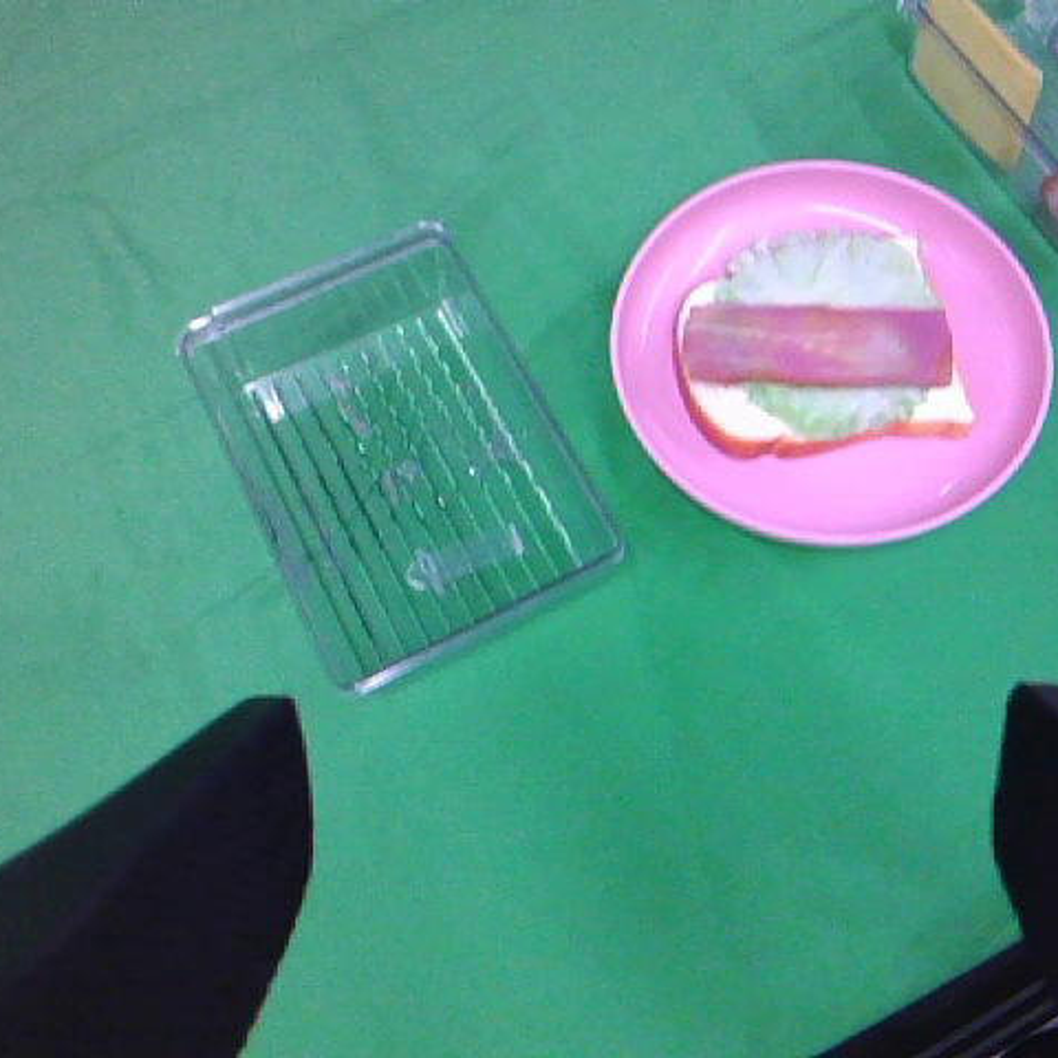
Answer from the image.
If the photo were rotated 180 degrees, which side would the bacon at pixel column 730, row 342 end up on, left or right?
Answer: Left.
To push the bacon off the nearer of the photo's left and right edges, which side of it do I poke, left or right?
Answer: Left.
